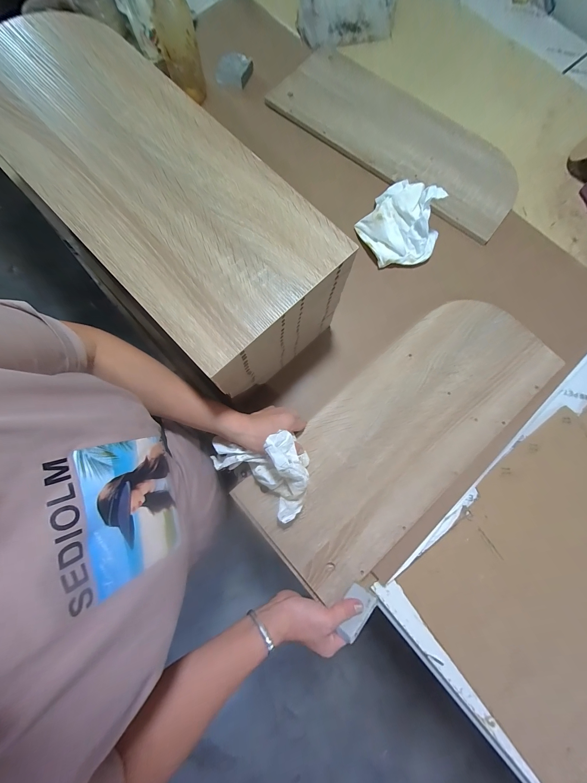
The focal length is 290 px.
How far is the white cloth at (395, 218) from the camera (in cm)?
54.3
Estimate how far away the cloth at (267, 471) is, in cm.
42.3
